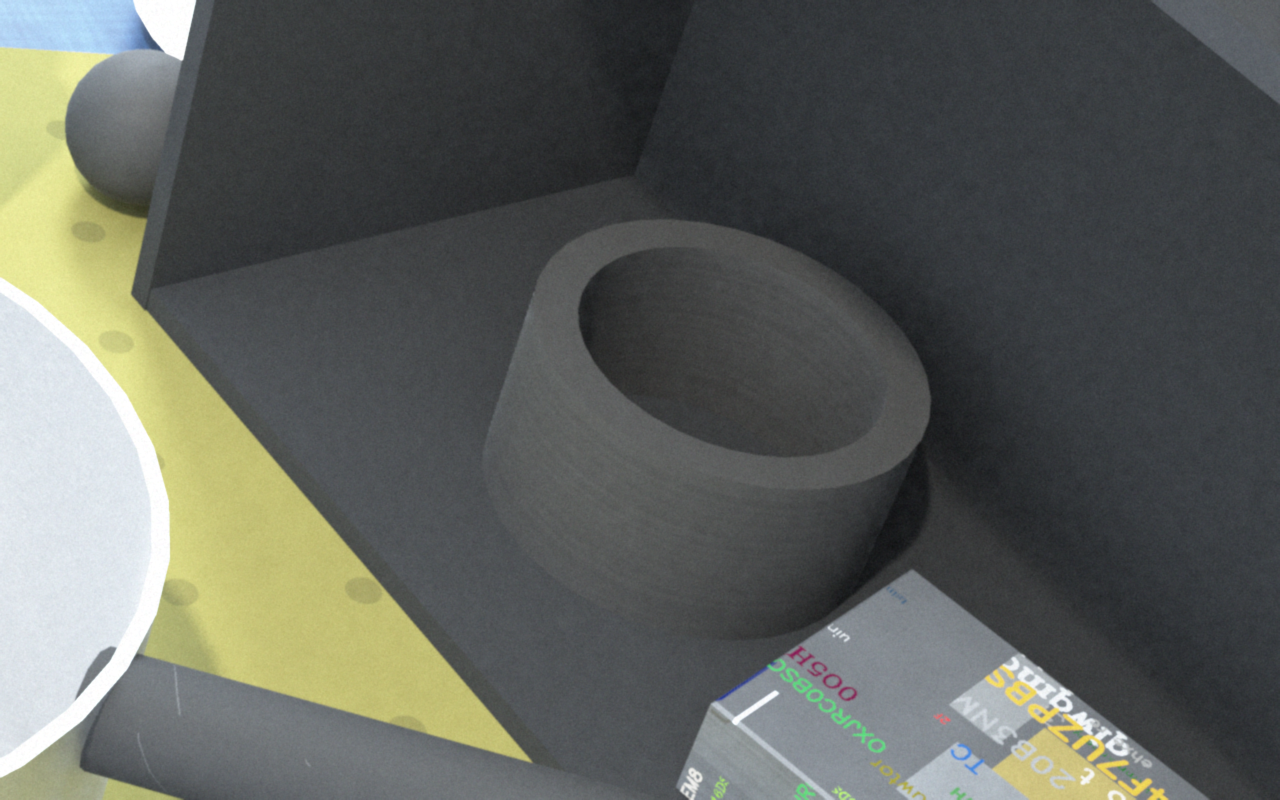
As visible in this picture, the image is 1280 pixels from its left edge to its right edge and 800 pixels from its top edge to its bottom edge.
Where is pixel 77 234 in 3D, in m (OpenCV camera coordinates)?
(-0.142, -0.042, 0.742)

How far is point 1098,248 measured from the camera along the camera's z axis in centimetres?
69.8

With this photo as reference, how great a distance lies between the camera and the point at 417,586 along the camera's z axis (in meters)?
0.67

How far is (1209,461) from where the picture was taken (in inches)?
27.05

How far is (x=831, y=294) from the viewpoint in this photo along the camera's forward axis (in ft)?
2.35

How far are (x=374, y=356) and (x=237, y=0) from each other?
10.0 cm

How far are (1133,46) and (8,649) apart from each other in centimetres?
28.7

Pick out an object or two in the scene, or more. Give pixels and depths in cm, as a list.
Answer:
- ball (122, 122): 73.1 cm

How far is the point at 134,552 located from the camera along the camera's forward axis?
543mm

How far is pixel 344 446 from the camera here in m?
0.70

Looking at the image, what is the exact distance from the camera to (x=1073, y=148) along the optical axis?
2.286 ft

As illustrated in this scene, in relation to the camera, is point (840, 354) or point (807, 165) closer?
point (840, 354)

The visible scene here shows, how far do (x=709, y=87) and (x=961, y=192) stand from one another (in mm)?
93

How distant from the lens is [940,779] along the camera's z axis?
626 millimetres

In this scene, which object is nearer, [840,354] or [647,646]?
[647,646]

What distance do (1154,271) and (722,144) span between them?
0.15 metres

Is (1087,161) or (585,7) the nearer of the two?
(1087,161)

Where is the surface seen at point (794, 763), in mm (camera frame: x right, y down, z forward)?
(32, 76, 617)
